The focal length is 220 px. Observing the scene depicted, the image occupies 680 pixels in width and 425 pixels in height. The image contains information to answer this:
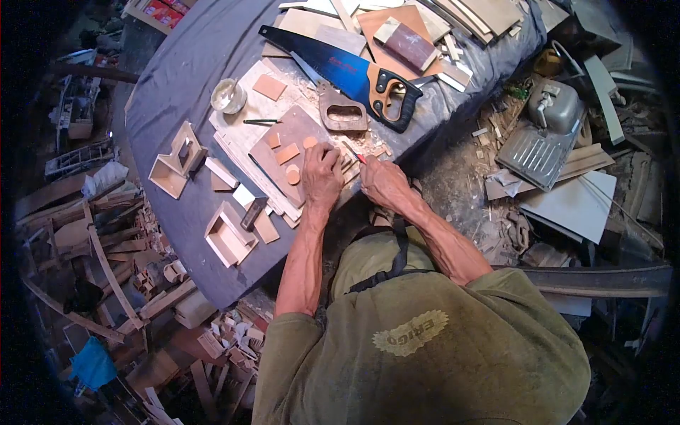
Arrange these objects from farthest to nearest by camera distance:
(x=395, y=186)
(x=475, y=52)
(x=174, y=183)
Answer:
1. (x=174, y=183)
2. (x=475, y=52)
3. (x=395, y=186)

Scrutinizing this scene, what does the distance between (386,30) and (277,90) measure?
0.300 m

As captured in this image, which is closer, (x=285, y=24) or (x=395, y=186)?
(x=395, y=186)

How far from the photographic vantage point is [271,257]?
56.4cm

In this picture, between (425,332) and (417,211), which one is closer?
(425,332)

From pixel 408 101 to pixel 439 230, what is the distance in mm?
284

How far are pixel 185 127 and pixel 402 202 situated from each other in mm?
676

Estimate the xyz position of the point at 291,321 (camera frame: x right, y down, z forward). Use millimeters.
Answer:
(-85, 167, 293)

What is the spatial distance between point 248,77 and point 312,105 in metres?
0.225

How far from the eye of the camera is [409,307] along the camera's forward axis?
10.04 inches

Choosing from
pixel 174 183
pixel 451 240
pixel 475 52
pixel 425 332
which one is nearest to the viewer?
pixel 425 332

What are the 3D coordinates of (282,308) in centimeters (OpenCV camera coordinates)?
(-10.7, 16.1, 32.1)

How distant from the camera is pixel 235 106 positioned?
1.475 ft

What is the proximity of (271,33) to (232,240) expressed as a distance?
61.4 centimetres

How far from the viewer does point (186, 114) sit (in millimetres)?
543

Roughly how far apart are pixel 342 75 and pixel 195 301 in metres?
1.943

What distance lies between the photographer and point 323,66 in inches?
17.58

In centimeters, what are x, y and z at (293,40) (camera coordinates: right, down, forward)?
(-14.3, -44.8, 43.0)

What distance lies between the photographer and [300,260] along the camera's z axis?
363 millimetres

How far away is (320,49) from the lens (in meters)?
0.427

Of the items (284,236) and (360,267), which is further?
(284,236)

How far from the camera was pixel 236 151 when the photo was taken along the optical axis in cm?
49.8

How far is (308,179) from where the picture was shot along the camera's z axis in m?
0.394
